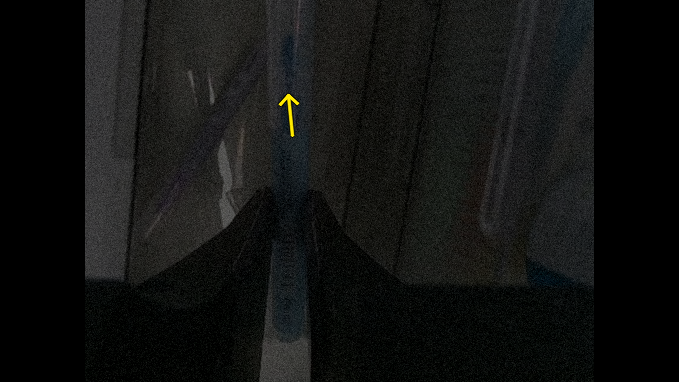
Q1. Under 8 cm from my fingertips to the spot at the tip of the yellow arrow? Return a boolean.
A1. True

